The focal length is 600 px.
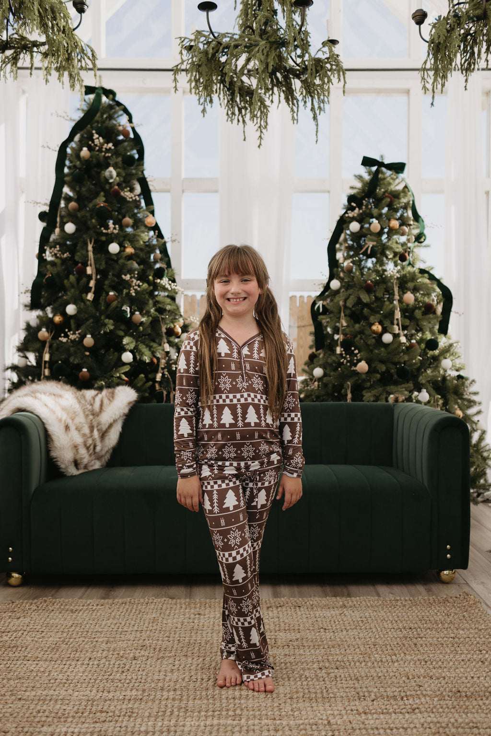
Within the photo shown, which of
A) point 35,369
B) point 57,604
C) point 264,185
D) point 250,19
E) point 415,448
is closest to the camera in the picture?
point 250,19

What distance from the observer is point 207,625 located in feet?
7.60

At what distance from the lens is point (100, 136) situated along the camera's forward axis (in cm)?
399

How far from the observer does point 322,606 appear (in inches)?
98.3

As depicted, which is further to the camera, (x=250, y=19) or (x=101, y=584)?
(x=101, y=584)

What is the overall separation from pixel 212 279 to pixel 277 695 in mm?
1280

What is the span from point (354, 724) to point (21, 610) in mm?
1442

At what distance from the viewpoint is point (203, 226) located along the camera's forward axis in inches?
203

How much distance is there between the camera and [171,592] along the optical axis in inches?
106

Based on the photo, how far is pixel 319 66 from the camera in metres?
2.03

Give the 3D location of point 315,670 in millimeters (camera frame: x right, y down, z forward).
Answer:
(229, 993, 1971)

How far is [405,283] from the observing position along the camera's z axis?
4004mm

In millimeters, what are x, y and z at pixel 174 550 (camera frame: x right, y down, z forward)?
(-326, 833, 2746)

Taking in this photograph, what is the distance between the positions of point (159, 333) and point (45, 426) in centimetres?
127

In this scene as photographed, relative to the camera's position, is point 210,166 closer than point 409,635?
No

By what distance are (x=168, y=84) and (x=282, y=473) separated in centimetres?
421

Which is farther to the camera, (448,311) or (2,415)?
(448,311)

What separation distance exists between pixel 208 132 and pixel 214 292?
12.3ft

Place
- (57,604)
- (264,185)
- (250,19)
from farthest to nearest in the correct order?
(264,185)
(57,604)
(250,19)

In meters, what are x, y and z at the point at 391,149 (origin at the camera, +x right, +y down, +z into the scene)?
(1.28, -1.90, 5.24)

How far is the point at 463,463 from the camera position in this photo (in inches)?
109

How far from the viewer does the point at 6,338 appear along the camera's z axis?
15.7ft

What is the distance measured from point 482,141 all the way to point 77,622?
454cm
